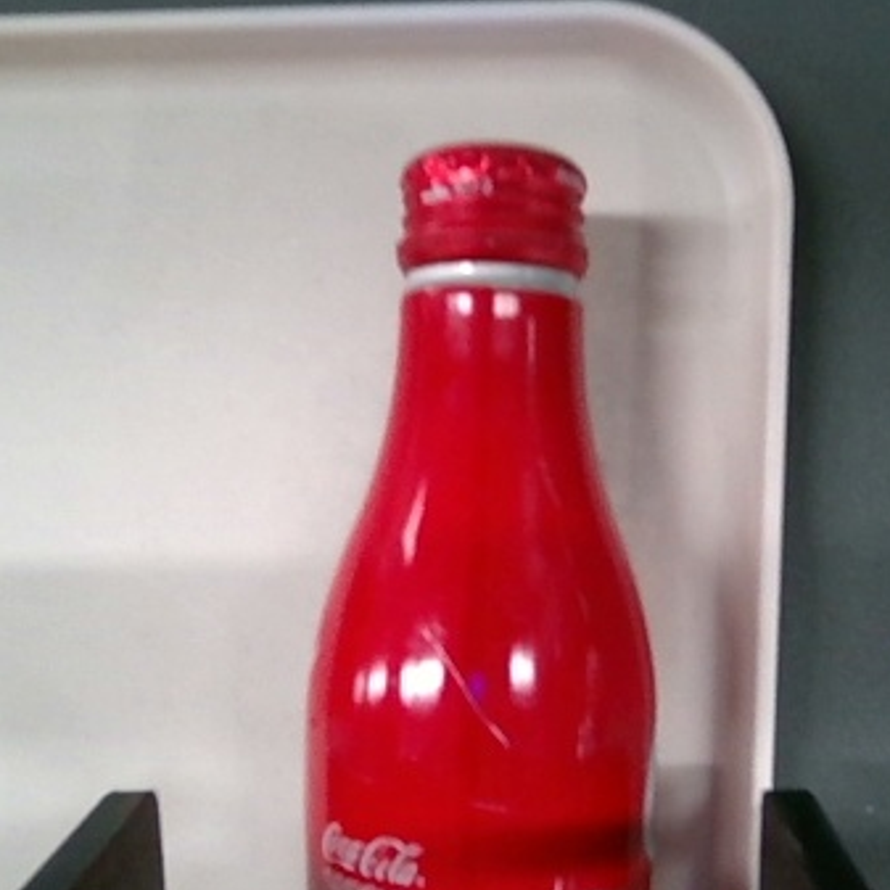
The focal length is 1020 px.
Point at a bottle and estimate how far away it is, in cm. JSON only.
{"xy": [481, 695], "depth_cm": 14.6}
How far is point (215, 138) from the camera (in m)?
0.206
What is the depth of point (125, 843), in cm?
12.8
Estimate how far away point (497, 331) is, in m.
0.158
